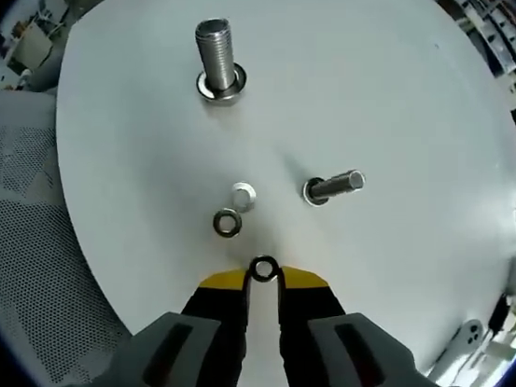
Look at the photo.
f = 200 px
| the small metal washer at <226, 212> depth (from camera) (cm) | 13.1 |
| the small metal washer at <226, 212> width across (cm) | 1.9 |
